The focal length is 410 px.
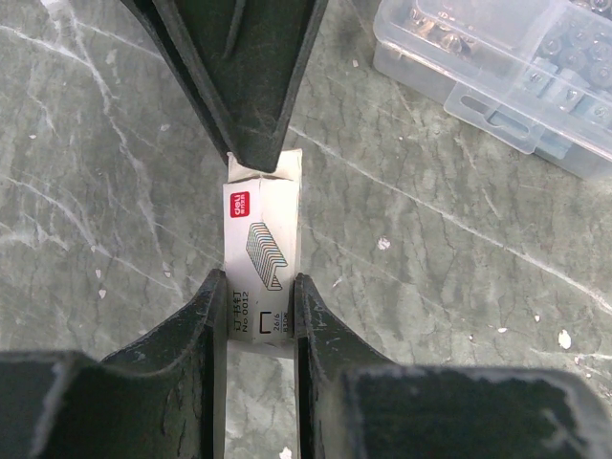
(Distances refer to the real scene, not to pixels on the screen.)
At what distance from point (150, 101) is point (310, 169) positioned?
9.6cm

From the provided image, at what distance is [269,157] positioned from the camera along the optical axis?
13.0 centimetres

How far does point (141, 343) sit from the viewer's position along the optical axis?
8.2 cm

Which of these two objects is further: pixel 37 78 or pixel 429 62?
pixel 37 78

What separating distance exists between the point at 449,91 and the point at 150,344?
0.186 meters

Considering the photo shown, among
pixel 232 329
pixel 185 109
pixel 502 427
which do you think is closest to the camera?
pixel 502 427

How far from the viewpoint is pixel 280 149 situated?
0.132 meters

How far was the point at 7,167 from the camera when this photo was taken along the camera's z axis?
218 millimetres

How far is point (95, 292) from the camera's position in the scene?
20.6 centimetres

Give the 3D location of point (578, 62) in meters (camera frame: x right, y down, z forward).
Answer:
(0.114, -0.070, 0.178)

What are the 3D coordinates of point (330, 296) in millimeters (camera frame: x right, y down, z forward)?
(12, 33, 204)

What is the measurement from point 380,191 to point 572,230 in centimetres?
9.5

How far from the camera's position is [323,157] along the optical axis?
8.50 inches

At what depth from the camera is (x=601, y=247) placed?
0.207 meters

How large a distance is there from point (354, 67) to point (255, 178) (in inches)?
4.65

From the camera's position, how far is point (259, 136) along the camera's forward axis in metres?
0.128

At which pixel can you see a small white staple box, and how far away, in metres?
(262, 229), 0.133 metres

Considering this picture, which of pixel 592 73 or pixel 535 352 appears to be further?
pixel 535 352
